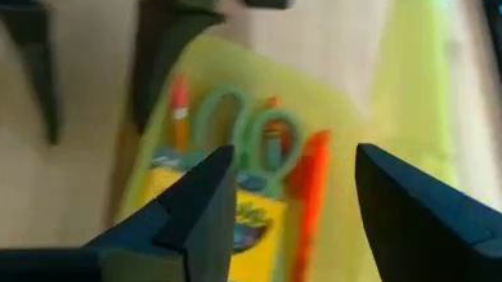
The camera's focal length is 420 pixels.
- left or right from the fingertips to the raised lid at <416, 102>: Right
- fingertip plane to the raised lid at <416, 102>: 27.1 centimetres
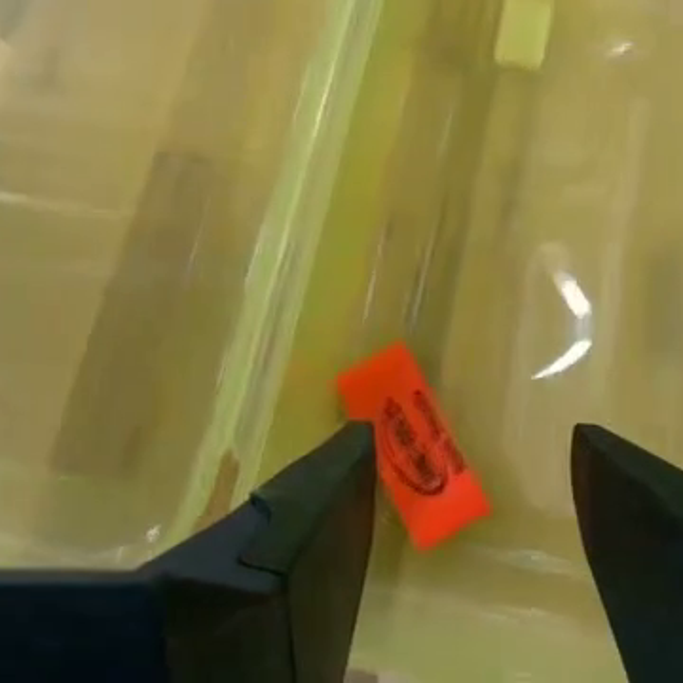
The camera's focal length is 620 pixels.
- left or right from the fingertips to the red eraser: Left
- fingertip plane to the red eraser: 4.2 centimetres
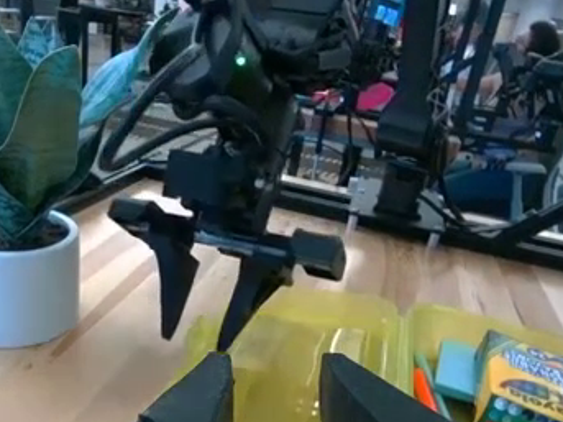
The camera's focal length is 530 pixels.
- left or right from the fingertips to the green-yellow crayon box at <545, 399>: Right
- fingertip plane to the orange pen: 23.5 centimetres
